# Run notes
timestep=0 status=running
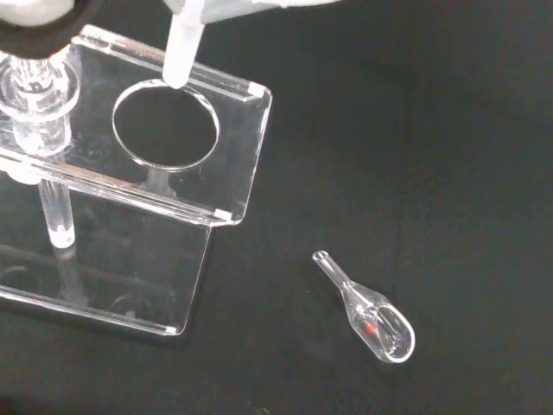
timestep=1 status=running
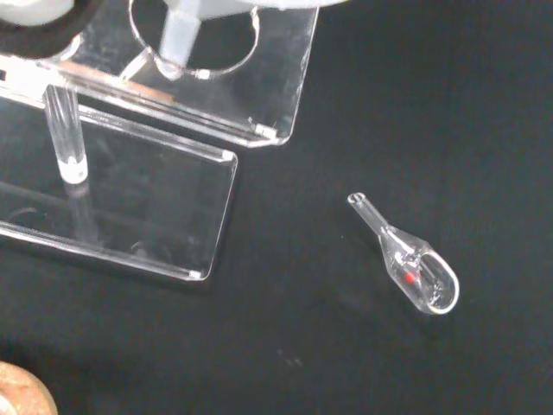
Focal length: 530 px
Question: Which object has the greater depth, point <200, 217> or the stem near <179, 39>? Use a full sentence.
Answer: Ranking point <200, 217> and the stem near <179, 39> by depth, the farther comes out as point <200, 217>.

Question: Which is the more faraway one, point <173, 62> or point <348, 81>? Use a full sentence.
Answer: Comparing how far point <173, 62> and point <348, 81> are from the camera, the farther is point <348, 81>.

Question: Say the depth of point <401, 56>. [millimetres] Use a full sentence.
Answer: Point <401, 56> appears at a camera distance of 464 mm.

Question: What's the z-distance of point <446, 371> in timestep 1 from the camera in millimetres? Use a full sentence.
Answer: The z-distance from the camera to point <446, 371> in timestep 1 is 377 mm.

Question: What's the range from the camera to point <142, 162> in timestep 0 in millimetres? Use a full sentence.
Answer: Relative to the camera, point <142, 162> in timestep 0 sits at a depth of 225 mm.

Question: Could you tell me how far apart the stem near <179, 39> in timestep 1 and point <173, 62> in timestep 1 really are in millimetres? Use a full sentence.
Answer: The distance of the stem near <179, 39> in timestep 1 from point <173, 62> in timestep 1 is about 8 mm.

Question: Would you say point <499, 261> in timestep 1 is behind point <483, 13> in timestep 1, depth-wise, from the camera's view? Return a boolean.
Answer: false

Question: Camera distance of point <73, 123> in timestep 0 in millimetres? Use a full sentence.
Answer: The camera sees point <73, 123> in timestep 0 at a depth of 225 mm.

